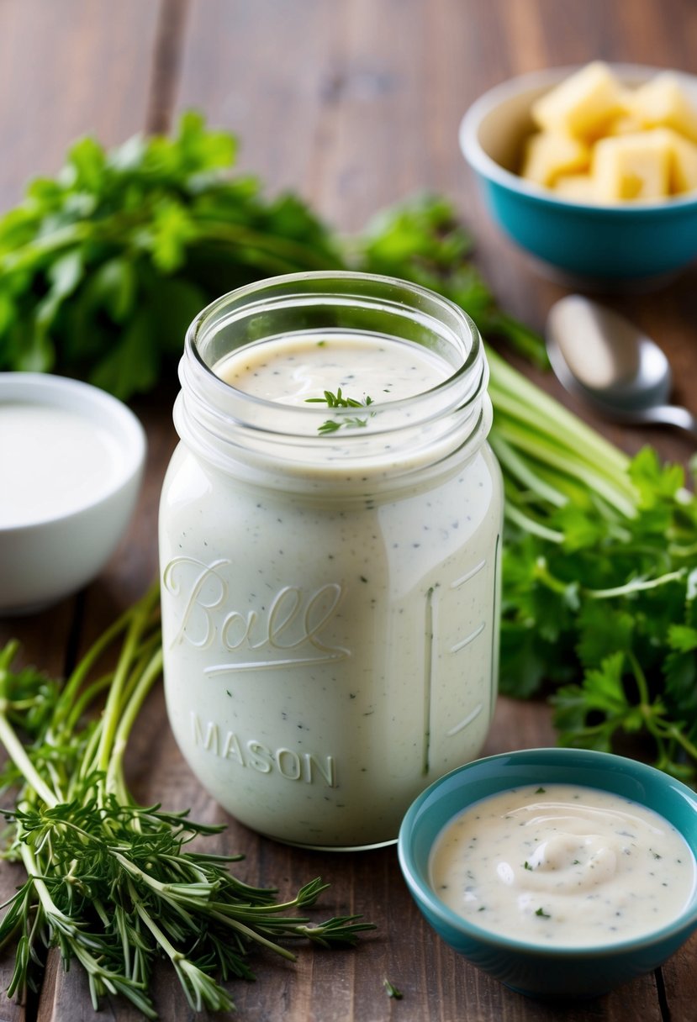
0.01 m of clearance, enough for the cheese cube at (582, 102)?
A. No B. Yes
A. No
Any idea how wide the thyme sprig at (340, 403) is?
0.010 m
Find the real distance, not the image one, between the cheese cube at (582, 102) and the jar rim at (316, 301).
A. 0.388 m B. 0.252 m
B. 0.252 m
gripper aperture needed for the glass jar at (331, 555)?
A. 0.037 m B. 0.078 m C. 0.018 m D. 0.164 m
B. 0.078 m
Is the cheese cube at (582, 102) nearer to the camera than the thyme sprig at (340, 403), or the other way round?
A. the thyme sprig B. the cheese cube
A. the thyme sprig
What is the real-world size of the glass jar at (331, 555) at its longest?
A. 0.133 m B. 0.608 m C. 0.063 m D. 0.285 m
A. 0.133 m
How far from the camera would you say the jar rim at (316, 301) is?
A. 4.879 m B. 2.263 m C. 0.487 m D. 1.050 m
C. 0.487 m
